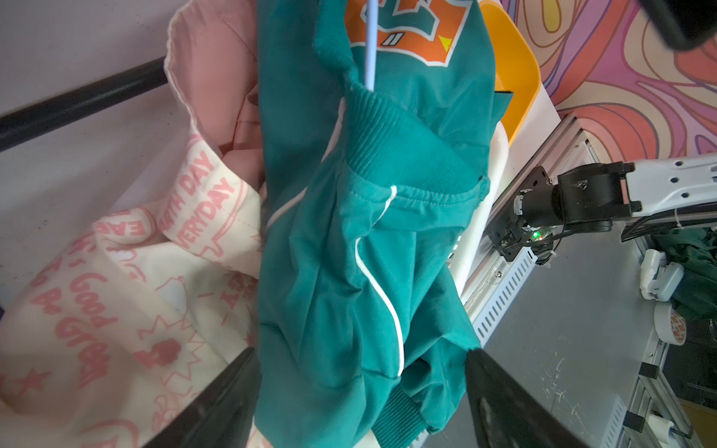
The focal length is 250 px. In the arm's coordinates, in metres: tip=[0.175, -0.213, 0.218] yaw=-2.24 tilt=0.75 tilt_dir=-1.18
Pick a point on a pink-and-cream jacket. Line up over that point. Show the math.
Pink-and-cream jacket: pixel (116, 310)
Where the gripper would land: (338, 344)
Offset right in the image ≈ -0.095 m
Offset up in the image ≈ 0.015 m
Image right, in the arm's axes = (cos(yaw), sin(yaw)) = (cos(-2.24), sin(-2.24)) = (-0.620, -0.784)
Image up, in the arm's axes = (-sin(yaw), cos(yaw)) = (0.784, -0.620)
Move = offset right · image right + offset up · image up = -0.095 · (-0.620, -0.784) + 0.015 · (0.784, -0.620) = (0.071, 0.065) m
Goal = tip + move = (0.175, -0.213) + (0.071, 0.065) = (0.246, -0.148) m
Length of the move = √(0.071² + 0.065²) = 0.096 m
Lined up already (within 0.02 m)? 0.096 ≥ 0.02, so no
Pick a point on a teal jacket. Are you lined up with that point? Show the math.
Teal jacket: pixel (350, 239)
Where the gripper would land: (338, 344)
Offset right in the image ≈ -0.001 m
Offset up in the image ≈ 0.044 m
Image right, in the arm's axes = (cos(yaw), sin(yaw)) = (cos(-2.24), sin(-2.24)) = (-0.620, -0.784)
Image up, in the arm's axes = (-sin(yaw), cos(yaw)) = (0.784, -0.620)
Move = offset right · image right + offset up · image up = -0.001 · (-0.620, -0.784) + 0.044 · (0.784, -0.620) = (0.035, -0.026) m
Goal = tip + move = (0.175, -0.213) + (0.035, -0.026) = (0.210, -0.239) m
Length of the move = √(0.035² + (-0.026)²) = 0.044 m
Lined up (within 0.02 m)? 0.044 ≥ 0.02, so no
